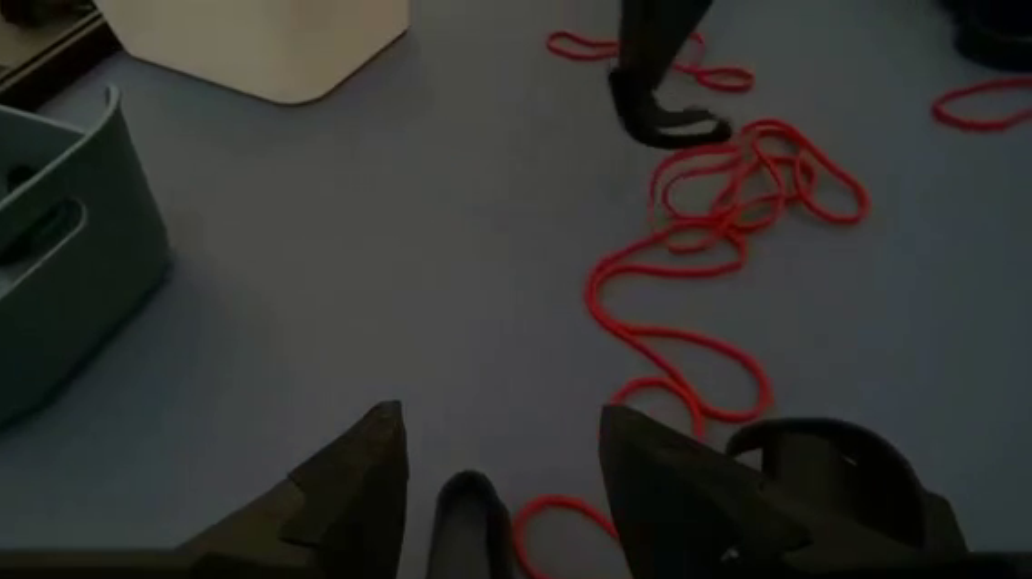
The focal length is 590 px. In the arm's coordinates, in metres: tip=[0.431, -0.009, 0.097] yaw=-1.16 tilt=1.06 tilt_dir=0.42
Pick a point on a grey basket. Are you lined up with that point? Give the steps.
Grey basket: pixel (17, 287)
Going straight down, the gripper lands at: (500, 576)
Offset right in the image ≈ -0.160 m
Offset up in the image ≈ 0.084 m
Image right, in the arm's axes = (cos(yaw), sin(yaw)) = (cos(-1.16), sin(-1.16)) = (0.399, -0.917)
Image up, in the arm's axes = (-sin(yaw), cos(yaw)) = (0.917, 0.399)
Move = offset right · image right + offset up · image up = -0.160 · (0.399, -0.917) + 0.084 · (0.917, 0.399) = (0.013, 0.180) m
Target = tip + move = (0.431, -0.009) + (0.013, 0.180) = (0.444, 0.171) m
Distance to move = √(0.013² + 0.180²) = 0.180 m
Lined up (within 0.02 m)? 0.180 ≥ 0.02, so no
